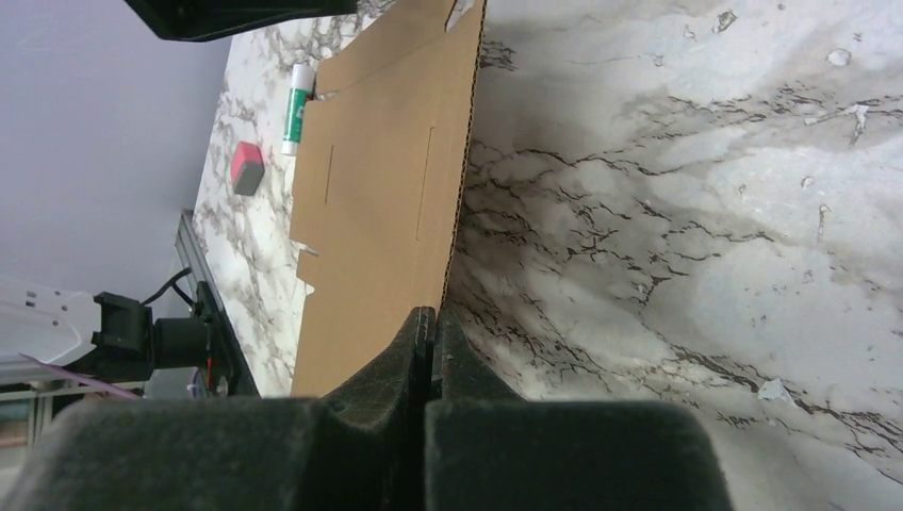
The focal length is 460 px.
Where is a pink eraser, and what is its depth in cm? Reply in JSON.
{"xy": [246, 169], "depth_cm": 50.3}
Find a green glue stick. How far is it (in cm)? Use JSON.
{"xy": [302, 71], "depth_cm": 41.1}
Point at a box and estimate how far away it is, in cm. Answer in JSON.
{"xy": [380, 164], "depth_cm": 29.7}
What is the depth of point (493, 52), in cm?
26.0
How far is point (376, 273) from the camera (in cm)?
29.8
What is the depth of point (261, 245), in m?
0.500
